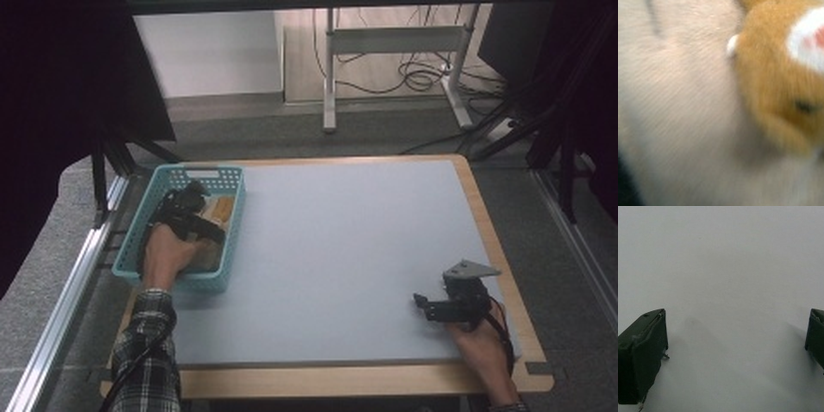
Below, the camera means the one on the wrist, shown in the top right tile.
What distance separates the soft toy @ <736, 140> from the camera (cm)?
7.5 cm
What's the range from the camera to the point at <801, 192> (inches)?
3.1 in
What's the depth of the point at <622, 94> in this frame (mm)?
79 mm
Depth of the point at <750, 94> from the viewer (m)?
0.073 m
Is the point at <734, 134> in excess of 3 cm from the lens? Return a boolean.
true
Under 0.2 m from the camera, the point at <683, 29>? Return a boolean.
true
